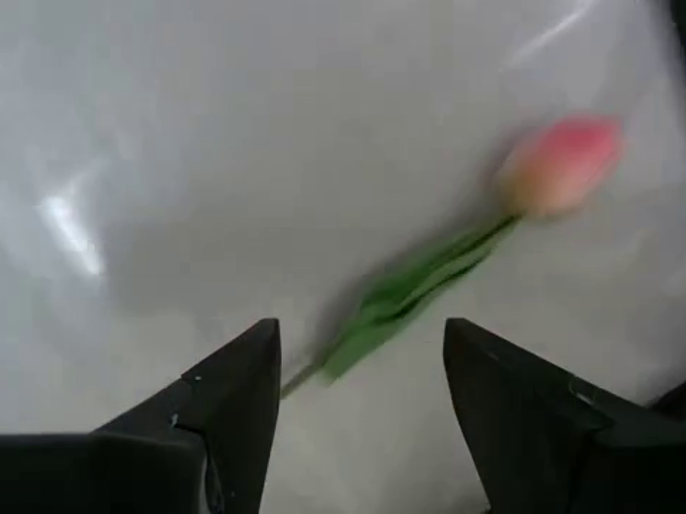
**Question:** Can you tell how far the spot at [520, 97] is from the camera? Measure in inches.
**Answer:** Roughly 7.9 in

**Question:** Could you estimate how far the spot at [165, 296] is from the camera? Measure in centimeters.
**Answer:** Roughly 17.4 cm

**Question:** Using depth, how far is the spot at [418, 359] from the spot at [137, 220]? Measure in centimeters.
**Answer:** Roughly 13.0 cm

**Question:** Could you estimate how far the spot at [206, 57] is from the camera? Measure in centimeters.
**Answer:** Roughly 16.5 cm

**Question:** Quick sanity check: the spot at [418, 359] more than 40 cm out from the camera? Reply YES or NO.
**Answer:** NO

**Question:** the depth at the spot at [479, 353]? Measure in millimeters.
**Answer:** Roughly 88 mm

